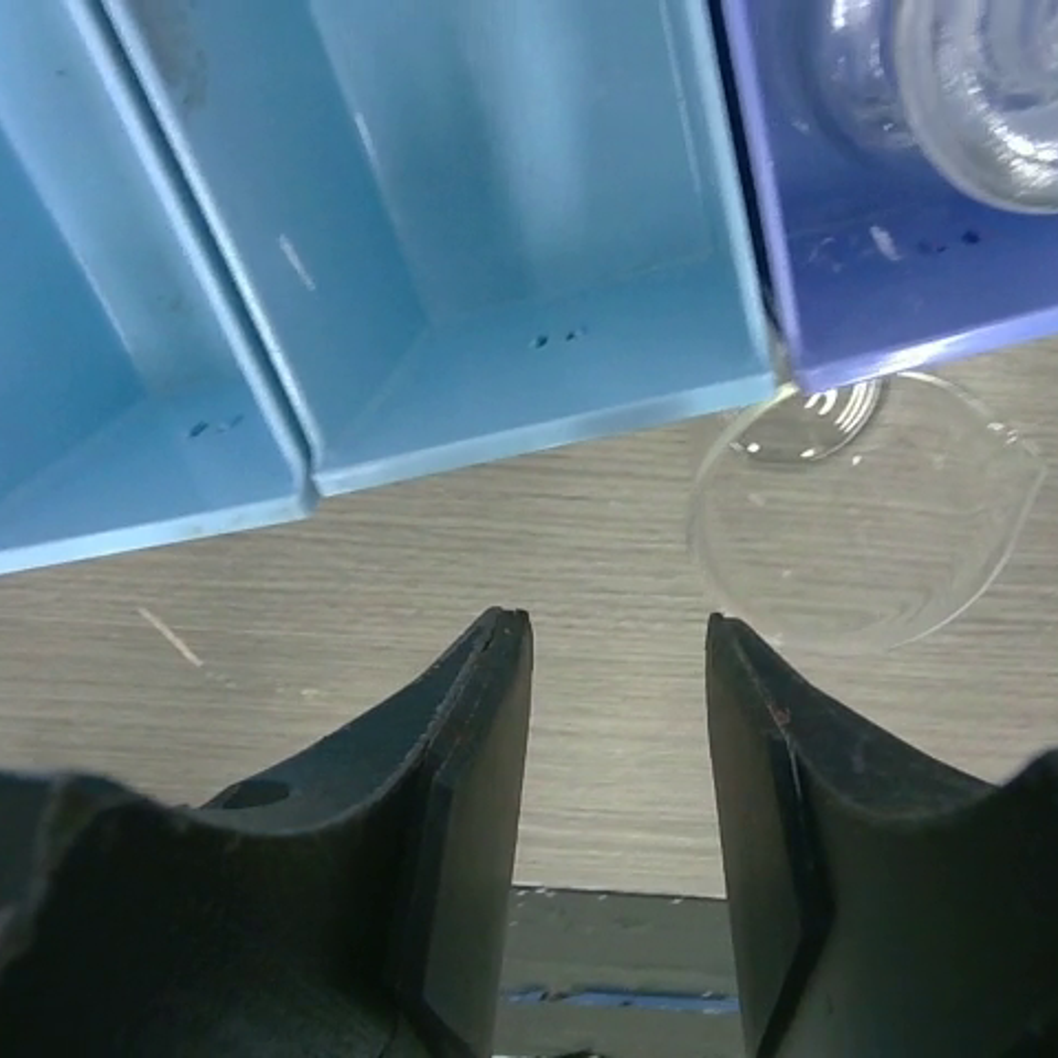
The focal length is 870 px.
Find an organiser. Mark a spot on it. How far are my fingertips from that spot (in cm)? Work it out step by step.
Where the fingertips would meet: at (615, 639), depth ≈ 14.9 cm
Organiser: at (111, 417), depth ≈ 19.4 cm
Ahead = object depth - fingertip depth = 19.4 - 14.9 = 4.5 cm
Right of the fingertips ≈ -11.5 cm
Down from the fingertips ≈ -4.4 cm
Distance = sqrt(ahead^2 + right^2 + down^2) = sqrt(4.5^2 + (-11.5)^2 + (-4.4)^2) = 13.1 cm
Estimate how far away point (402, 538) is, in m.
0.233
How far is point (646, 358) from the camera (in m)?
0.144
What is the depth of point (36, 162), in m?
0.182
